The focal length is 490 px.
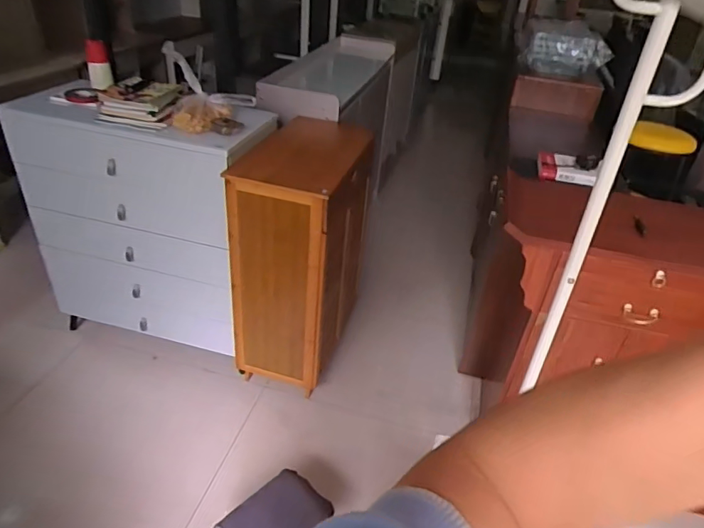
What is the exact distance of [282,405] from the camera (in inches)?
71.39

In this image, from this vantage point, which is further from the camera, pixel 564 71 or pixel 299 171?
pixel 564 71

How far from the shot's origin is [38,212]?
1.71m

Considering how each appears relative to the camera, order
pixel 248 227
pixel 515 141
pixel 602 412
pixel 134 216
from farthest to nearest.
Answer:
pixel 515 141 > pixel 134 216 > pixel 248 227 > pixel 602 412

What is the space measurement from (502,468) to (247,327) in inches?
60.21

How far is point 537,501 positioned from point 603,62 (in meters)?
2.66

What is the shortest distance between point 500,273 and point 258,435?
1015mm

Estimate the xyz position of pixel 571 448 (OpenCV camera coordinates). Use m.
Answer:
(0.111, 0.093, 0.250)

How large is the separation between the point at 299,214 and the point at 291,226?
5.5cm

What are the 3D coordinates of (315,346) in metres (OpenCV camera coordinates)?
(-0.126, 0.285, 1.699)

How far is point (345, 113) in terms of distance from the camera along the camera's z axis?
7.519ft

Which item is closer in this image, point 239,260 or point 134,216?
point 239,260

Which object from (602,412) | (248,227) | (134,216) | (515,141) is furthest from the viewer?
(515,141)

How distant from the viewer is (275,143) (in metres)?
1.65

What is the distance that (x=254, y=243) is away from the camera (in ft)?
5.05

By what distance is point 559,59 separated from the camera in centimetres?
242.0

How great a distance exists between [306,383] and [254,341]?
0.828ft

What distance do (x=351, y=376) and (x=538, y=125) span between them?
1.43 metres

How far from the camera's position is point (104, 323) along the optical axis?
186.7 cm

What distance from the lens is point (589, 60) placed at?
240.2 centimetres

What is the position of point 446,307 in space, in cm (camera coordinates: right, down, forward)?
(45.8, 20.9, 240.1)

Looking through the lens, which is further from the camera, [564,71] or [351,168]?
[564,71]

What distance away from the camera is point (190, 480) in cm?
163.6
